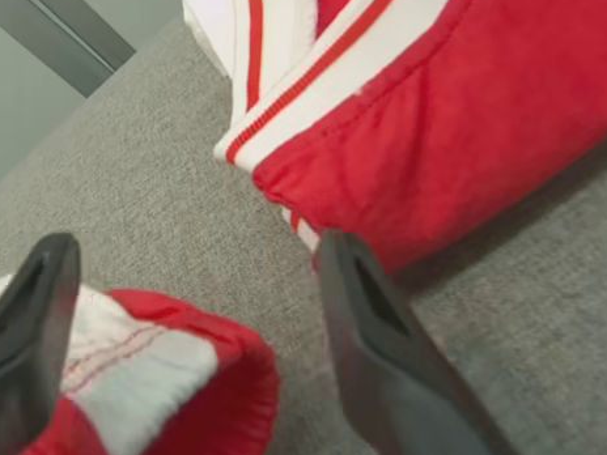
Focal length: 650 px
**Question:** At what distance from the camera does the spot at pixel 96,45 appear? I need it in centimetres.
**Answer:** Somewhere near 56.2 centimetres.

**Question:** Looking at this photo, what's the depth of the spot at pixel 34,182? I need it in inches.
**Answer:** It's 11.0 inches away.

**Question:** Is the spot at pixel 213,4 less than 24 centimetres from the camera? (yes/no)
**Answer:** yes

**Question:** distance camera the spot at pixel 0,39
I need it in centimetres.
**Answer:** Around 52.6 centimetres.

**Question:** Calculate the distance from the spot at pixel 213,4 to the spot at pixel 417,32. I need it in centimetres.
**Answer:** Close to 7.0 centimetres.

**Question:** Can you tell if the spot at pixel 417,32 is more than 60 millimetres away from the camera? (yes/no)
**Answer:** yes

